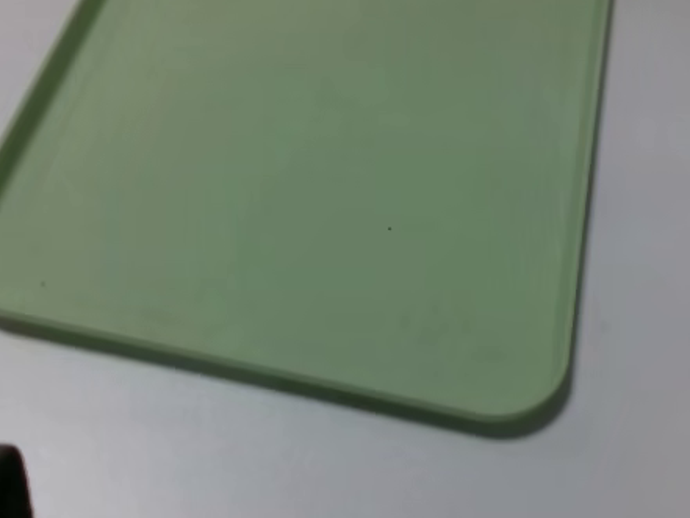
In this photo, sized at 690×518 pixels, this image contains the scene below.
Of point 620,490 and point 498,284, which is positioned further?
point 498,284

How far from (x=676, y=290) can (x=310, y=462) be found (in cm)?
18.1

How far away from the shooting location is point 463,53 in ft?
1.600

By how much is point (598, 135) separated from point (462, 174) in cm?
7.6

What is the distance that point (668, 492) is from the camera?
36.5 centimetres

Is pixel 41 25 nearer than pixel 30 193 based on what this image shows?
No

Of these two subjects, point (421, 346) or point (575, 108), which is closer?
point (421, 346)

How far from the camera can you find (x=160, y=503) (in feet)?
1.161

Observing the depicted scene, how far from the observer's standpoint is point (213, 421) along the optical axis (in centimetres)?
37.2

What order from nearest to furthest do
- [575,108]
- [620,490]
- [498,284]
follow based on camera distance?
[620,490] → [498,284] → [575,108]

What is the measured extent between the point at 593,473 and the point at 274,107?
0.737ft

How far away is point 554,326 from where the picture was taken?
39.9 cm

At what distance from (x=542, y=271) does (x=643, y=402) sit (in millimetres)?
71

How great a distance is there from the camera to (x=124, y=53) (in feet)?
1.555

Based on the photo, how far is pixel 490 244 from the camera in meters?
0.422

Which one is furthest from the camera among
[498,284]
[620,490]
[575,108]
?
[575,108]

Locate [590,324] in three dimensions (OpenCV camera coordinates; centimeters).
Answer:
(10.6, 2.8, 40.5)

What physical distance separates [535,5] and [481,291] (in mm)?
187

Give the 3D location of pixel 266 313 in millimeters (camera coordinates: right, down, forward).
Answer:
(-33, 23, 397)

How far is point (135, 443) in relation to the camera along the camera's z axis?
36.6 centimetres

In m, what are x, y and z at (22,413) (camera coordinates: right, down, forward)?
(-0.123, 0.059, 0.370)

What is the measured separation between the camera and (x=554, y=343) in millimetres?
394

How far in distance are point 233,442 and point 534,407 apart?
0.119 meters
